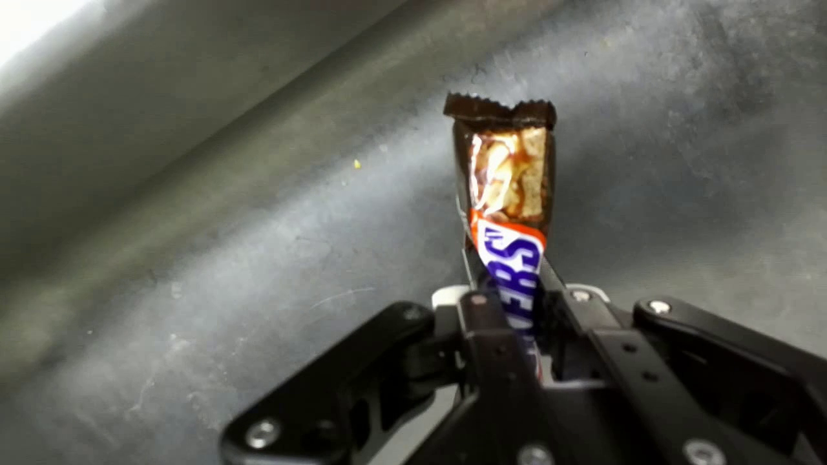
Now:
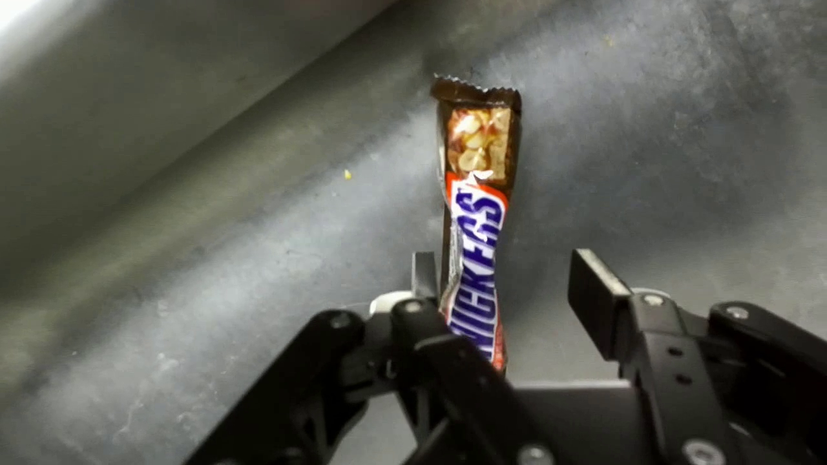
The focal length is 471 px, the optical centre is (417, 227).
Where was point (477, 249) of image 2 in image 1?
moved
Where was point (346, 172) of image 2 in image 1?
[356, 161]
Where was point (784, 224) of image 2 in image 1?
[770, 218]
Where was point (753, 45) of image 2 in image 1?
[741, 48]
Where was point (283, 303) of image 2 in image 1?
[293, 287]
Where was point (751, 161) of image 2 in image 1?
[739, 158]
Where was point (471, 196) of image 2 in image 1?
moved
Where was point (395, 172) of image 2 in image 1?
[402, 163]
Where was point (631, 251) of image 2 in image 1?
[625, 242]
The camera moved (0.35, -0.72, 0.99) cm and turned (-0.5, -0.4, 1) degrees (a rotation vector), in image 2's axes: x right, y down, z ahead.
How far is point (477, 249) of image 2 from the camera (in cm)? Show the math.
Same point in image 1: it moved, so can't triangulate
Depth ≈ 17.5 cm
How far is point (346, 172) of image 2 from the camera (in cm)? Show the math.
Same point in image 1: (356, 161)
Lens distortion: small
Without the rotation = (356, 161) rotated by (0.5, 0.4, -1) degrees = (358, 158)
Disparity in y = 158 − 172 = -14 px
Pixels from centre = 158 − 227 = -69 px
Depth = (focal length × move down − pixels from centre × move ahead) / disparity = (471 × (-0.72) − (-69) × 0.99) / (-14) = (-339.12 − (-68.31)) / (-14) = -270.81 / (-14) = 19.3 cm
